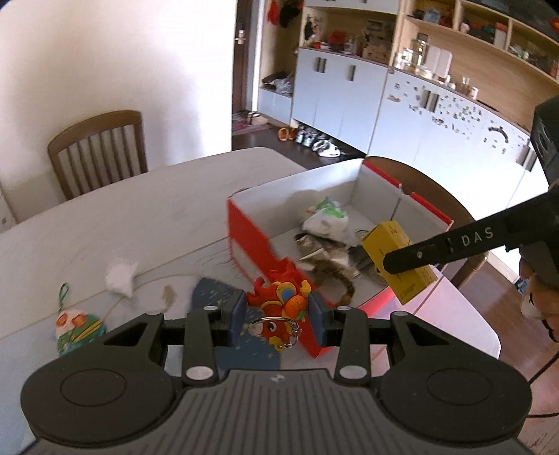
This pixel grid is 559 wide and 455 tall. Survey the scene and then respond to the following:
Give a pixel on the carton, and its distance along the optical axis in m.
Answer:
[410, 283], 0.190 m

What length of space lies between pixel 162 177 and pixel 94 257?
0.257m

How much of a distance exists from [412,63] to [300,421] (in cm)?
228.6

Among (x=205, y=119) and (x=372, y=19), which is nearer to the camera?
(x=205, y=119)

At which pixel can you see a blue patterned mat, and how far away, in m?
(217, 291), 0.355 m

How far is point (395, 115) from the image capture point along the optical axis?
1.725 meters

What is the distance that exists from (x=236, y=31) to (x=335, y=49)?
1.177 m

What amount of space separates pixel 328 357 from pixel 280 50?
129.48 inches

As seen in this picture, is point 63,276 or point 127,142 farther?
point 127,142

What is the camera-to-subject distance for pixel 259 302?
5.86 inches

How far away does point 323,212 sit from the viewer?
0.362 meters

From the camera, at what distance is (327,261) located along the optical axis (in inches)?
14.13

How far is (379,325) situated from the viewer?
9.2 centimetres

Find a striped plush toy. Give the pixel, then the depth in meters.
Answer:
(328, 259), 0.359 meters

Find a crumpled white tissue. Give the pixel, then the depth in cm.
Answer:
[121,277], 32.7 cm

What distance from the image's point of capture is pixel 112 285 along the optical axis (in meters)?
0.315

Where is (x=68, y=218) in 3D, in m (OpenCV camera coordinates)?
(-0.442, -0.031, 0.426)

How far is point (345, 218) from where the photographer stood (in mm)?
358

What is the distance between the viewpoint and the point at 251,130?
272.4 centimetres

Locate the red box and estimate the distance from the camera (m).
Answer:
(245,230), 0.320 m

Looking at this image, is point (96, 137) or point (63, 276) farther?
point (96, 137)

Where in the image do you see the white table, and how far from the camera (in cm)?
[122,223], 43.3 cm

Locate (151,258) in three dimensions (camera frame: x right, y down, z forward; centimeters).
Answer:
(-20.0, 4.1, 38.4)
